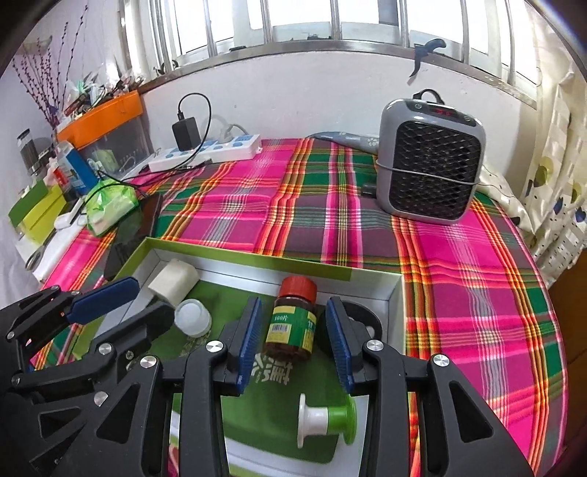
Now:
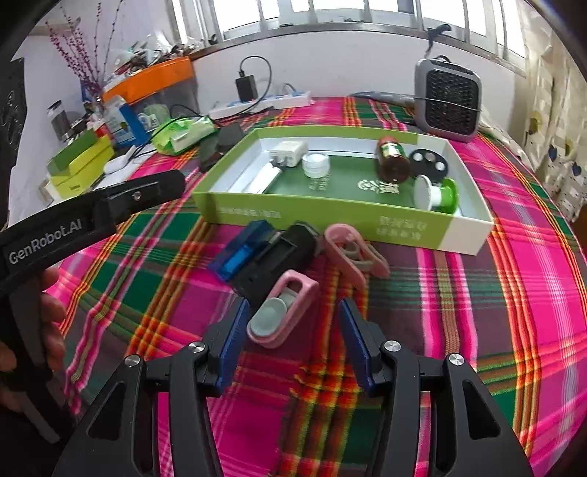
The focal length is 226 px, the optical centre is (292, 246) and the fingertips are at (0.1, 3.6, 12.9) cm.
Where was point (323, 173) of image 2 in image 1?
[201, 330]
